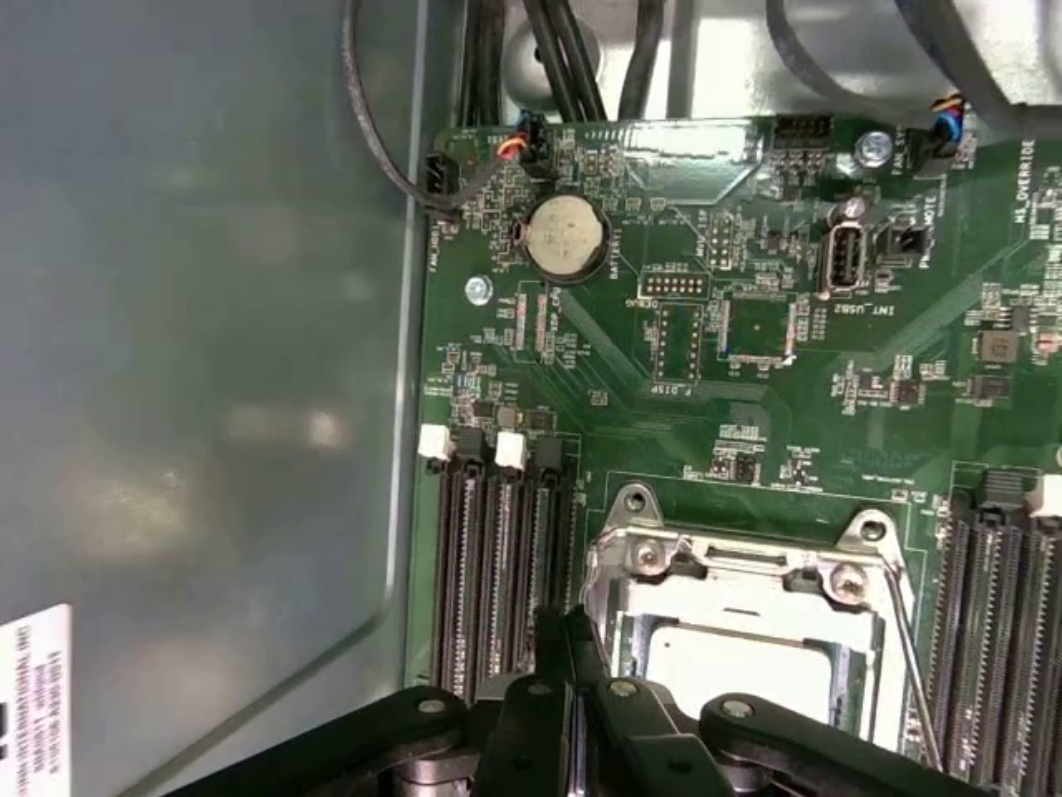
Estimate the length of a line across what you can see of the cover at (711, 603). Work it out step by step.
True span: about 7.4 cm
Edges: (584, 585), (909, 633)
Span in pixels = sqrt((909 - 584)^2 + (633 - 585)^2) = 329 px
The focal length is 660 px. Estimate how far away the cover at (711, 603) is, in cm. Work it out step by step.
Distance from the camera = focal length * true span / span in pixels = 660 * 7.4 / 329 = 14.8 cm
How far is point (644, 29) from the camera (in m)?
0.177
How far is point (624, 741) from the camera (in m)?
0.093
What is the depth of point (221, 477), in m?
0.118
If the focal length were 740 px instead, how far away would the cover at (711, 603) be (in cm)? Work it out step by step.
Distance from the camera = focal length * true span / span in pixels = 740 * 7.4 / 329 = 16.6 cm
